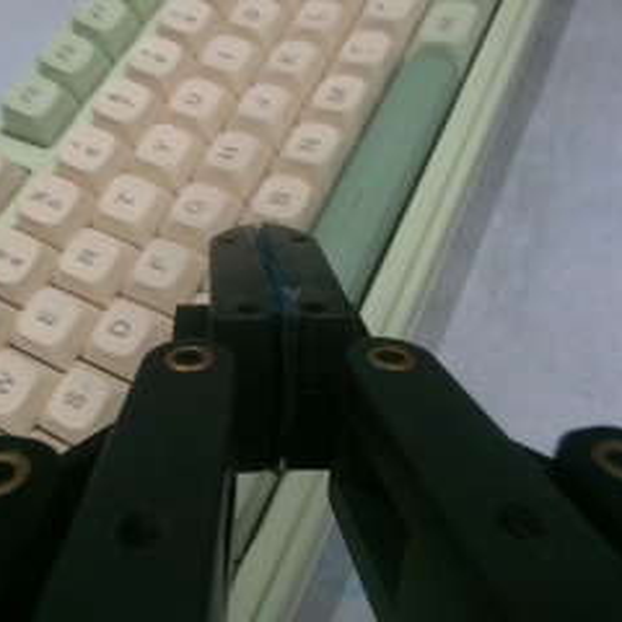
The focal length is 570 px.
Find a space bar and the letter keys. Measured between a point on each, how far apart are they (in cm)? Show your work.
Space bar: at (384, 169), depth ≈ 14.1 cm
Letter keys: at (133, 211), depth ≈ 14.7 cm
Offset across the image ≈ 6.5 cm
Depth offset = 14.7 − 14.1 = 0.6 cm
Total distance = √(offset across the image² + depth offset²) = √(6.5² + 0.6²) = 6.5 cm
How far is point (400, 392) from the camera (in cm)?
7.2
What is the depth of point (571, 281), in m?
0.15
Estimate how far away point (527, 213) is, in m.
0.16
